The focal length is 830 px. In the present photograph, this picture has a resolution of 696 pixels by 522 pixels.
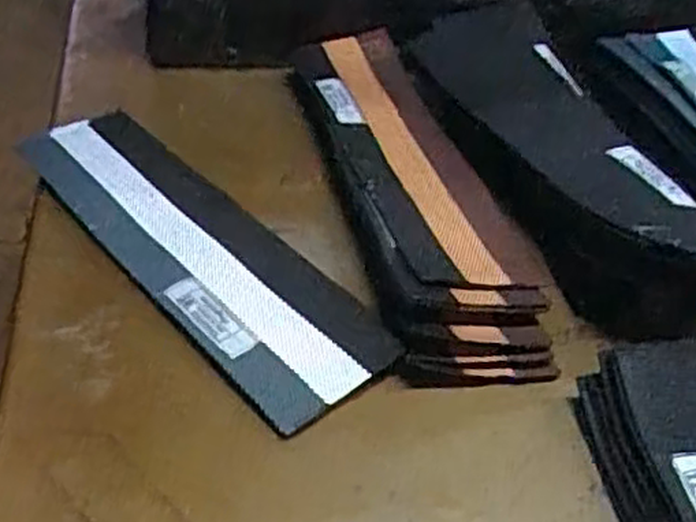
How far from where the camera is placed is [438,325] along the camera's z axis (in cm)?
40.0

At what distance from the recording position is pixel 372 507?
34.0 cm

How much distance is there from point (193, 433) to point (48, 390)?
7.2cm

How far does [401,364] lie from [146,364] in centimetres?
12.1

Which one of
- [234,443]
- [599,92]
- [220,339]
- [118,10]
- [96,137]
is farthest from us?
[118,10]

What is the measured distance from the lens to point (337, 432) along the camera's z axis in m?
0.365

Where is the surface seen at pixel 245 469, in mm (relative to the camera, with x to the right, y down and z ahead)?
(-44, 89, 353)

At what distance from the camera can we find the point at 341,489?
1.133 feet

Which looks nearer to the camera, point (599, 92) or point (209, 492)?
point (209, 492)

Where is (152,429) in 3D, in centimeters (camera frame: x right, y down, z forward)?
(-8.7, 7.5, 36.9)

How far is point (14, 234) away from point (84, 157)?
1.285 metres

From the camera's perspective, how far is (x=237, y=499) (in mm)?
342

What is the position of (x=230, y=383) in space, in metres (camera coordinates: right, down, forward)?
(-0.055, 0.057, 0.387)

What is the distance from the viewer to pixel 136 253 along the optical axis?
459 millimetres

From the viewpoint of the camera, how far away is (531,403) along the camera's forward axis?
0.388 m

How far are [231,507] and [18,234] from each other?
152.0cm

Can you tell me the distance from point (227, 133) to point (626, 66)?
0.971 feet

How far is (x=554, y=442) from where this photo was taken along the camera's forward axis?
0.370 meters

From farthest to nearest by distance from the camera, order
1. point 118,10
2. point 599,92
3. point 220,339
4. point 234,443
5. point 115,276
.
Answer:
1. point 118,10
2. point 599,92
3. point 115,276
4. point 220,339
5. point 234,443

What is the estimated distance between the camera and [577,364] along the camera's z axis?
1.324 feet

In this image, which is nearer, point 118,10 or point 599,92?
point 599,92

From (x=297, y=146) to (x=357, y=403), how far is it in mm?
282

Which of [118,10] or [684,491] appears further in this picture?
[118,10]
